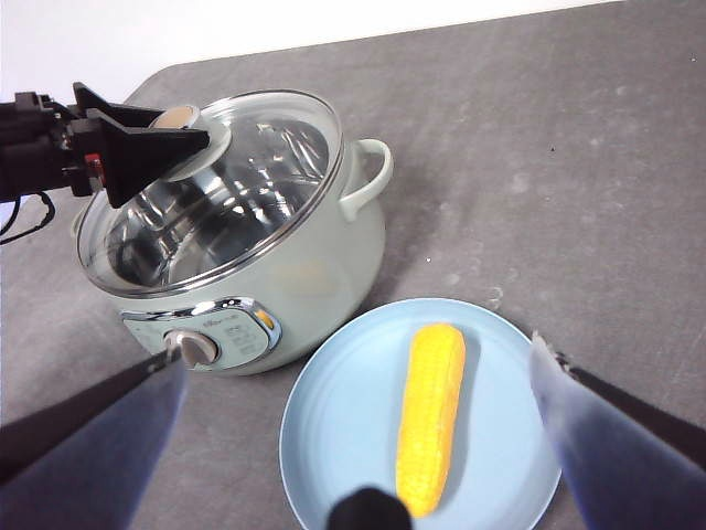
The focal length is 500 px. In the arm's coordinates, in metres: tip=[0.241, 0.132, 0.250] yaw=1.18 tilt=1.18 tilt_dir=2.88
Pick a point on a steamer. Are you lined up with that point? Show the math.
Steamer: pixel (321, 266)
Going straight down, the gripper lands: below the picture
Error right in the picture: about -0.071 m
Error up in the picture: about 0.188 m
Picture right, in the arm's axes = (cos(yaw), sin(yaw)) = (cos(1.18), sin(1.18)) = (0.381, 0.925)
Picture up, in the arm's axes = (-sin(yaw), cos(yaw)) = (-0.925, 0.381)
Move = error right * picture right + error up * picture up = -0.071 * (0.381, 0.925) + 0.188 * (-0.925, 0.381) = (-0.201, 0.006) m
New position = tip + move = (0.241, 0.132) + (-0.201, 0.006) = (0.040, 0.138) m
Length of the move = sqrt((-0.201)^2 + 0.006^2) = 0.201 m
Lined up (within 0.02 m)? 0.201 >= 0.02, so no
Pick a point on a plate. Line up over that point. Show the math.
Plate: pixel (332, 443)
Going straight down, the gripper lands: below the picture
Error right in the picture: about -0.089 m
Error up in the picture: about 0.094 m
Picture right, in the arm's axes = (cos(yaw), sin(yaw)) = (cos(1.18), sin(1.18)) = (0.381, 0.925)
Picture up, in the arm's axes = (-sin(yaw), cos(yaw)) = (-0.925, 0.381)
Move = error right * picture right + error up * picture up = -0.089 * (0.381, 0.925) + 0.094 * (-0.925, 0.381) = (-0.121, -0.047) m
New position = tip + move = (0.241, 0.132) + (-0.121, -0.047) = (0.120, 0.085) m
Length of the move = sqrt((-0.121)^2 + (-0.047)^2) = 0.130 m
Lined up before moving (within 0.02 m)? 0.130 >= 0.02, so no
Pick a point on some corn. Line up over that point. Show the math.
Corn: pixel (432, 414)
Going straight down, the gripper lands: below the picture
Error right in the picture: about -0.007 m
Error up in the picture: about 0.087 m
Picture right, in the arm's axes = (cos(yaw), sin(yaw)) = (cos(1.18), sin(1.18)) = (0.381, 0.925)
Picture up, in the arm's axes = (-sin(yaw), cos(yaw)) = (-0.925, 0.381)
Move = error right * picture right + error up * picture up = -0.007 * (0.381, 0.925) + 0.087 * (-0.925, 0.381) = (-0.083, 0.027) m
New position = tip + move = (0.241, 0.132) + (-0.083, 0.027) = (0.158, 0.159) m
Length of the move = sqrt((-0.083)^2 + 0.027^2) = 0.087 m
Lined up before moving (within 0.02 m)? 0.087 >= 0.02, so no
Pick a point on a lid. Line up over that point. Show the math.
Lid: pixel (244, 199)
Going straight down, the gripper lands: below the picture
Error right in the picture: about -0.171 m
Error up in the picture: about 0.332 m
Picture right, in the arm's axes = (cos(yaw), sin(yaw)) = (cos(1.18), sin(1.18)) = (0.381, 0.925)
Picture up, in the arm's axes = (-sin(yaw), cos(yaw)) = (-0.925, 0.381)
Move = error right * picture right + error up * picture up = -0.171 * (0.381, 0.925) + 0.332 * (-0.925, 0.381) = (-0.372, -0.032) m
New position = tip + move = (0.241, 0.132) + (-0.372, -0.032) = (-0.131, 0.100) m
Length of the move = sqrt((-0.372)^2 + (-0.032)^2) = 0.373 m
Lined up before moving (within 0.02 m)? 0.373 >= 0.02, so no
